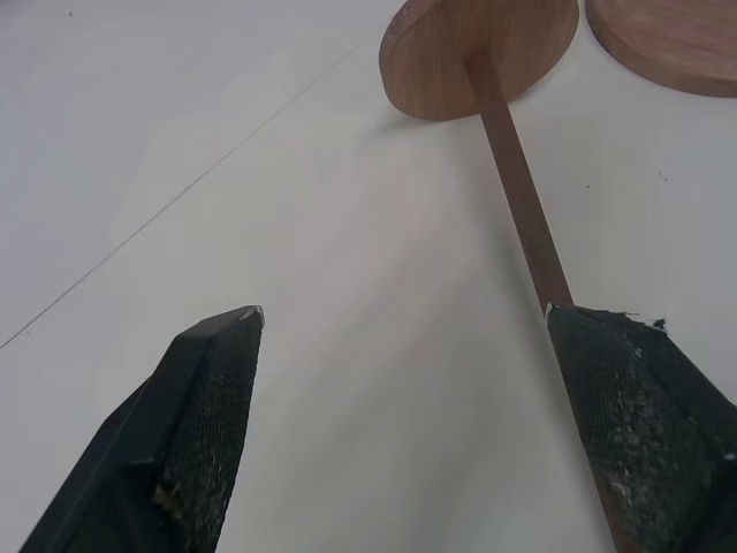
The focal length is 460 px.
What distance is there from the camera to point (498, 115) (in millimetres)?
190

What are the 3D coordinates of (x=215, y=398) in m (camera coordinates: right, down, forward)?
(-0.025, 0.019, 0.073)

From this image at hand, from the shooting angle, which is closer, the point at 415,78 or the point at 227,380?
the point at 227,380

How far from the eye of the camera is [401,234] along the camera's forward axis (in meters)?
0.214

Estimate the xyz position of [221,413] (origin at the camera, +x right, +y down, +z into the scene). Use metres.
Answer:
(-0.025, 0.023, 0.076)

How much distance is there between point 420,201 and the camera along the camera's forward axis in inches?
8.67

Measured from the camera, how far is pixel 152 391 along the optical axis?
66 mm

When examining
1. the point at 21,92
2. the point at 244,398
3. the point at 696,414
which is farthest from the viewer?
the point at 21,92

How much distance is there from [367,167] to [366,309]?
3.17 inches

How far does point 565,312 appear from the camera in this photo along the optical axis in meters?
0.095

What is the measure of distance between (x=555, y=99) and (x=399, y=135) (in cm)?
8.2

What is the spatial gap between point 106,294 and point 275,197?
0.107m

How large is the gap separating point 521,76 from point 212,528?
220mm

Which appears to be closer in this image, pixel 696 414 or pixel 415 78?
pixel 696 414

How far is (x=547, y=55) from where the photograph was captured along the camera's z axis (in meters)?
0.205

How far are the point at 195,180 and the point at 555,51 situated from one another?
199 mm

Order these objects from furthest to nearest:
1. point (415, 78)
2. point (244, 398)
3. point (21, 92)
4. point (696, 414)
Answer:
point (21, 92), point (415, 78), point (244, 398), point (696, 414)

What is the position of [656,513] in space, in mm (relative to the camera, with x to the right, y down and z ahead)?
(42, 34, 65)

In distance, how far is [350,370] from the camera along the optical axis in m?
0.186

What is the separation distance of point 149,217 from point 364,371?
0.530 feet

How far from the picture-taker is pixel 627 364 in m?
0.072

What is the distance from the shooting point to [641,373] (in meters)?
0.068

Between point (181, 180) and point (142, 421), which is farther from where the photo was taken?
point (181, 180)
